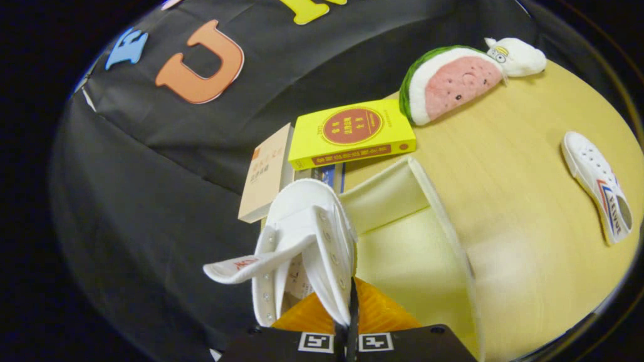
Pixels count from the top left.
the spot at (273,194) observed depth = 41 cm
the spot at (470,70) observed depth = 27 cm
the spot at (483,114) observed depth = 31 cm
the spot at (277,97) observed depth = 64 cm
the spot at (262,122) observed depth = 70 cm
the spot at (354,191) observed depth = 24 cm
